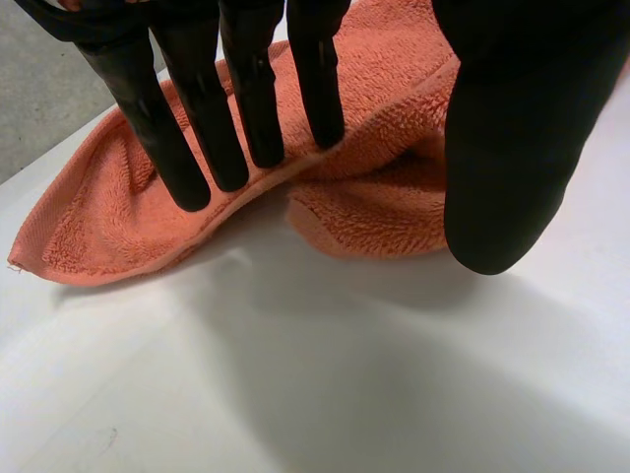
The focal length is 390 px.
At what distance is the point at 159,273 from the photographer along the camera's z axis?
0.19 meters
